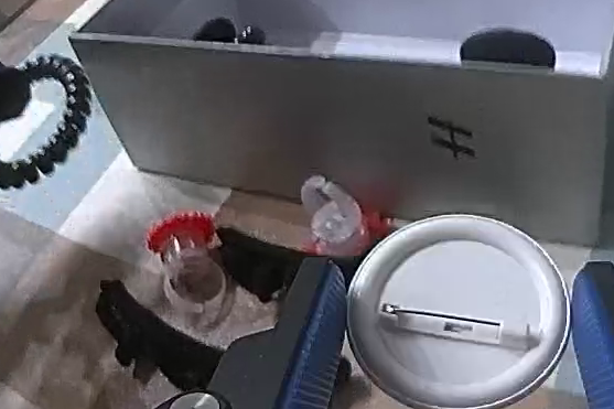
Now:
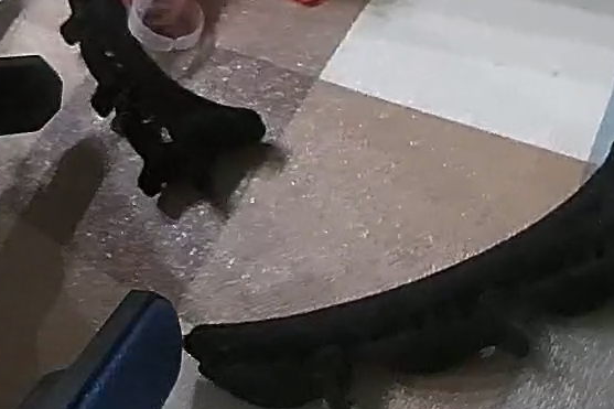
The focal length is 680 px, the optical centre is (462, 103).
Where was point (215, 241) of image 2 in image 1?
out of view
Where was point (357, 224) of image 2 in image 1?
out of view
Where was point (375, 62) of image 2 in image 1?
hidden
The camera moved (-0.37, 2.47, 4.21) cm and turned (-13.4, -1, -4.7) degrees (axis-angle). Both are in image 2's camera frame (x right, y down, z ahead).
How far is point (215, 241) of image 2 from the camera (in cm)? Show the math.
Match in image 1: out of view, so can't triangulate
Depth by eye ≈ 13.1 cm
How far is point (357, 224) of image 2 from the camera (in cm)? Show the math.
Match in image 1: out of view, so can't triangulate
Depth by eye ≈ 13.2 cm
